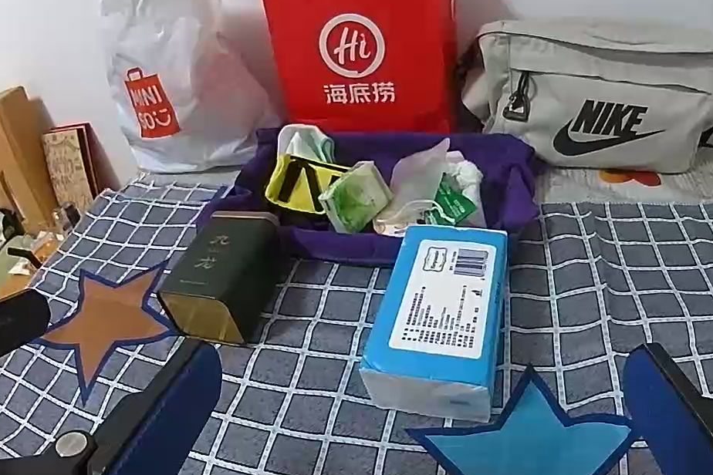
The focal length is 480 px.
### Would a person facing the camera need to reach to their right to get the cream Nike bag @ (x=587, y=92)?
no

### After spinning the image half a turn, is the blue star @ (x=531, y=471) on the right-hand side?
no

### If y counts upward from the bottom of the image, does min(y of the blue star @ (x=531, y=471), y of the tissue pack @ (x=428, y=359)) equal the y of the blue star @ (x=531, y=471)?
yes

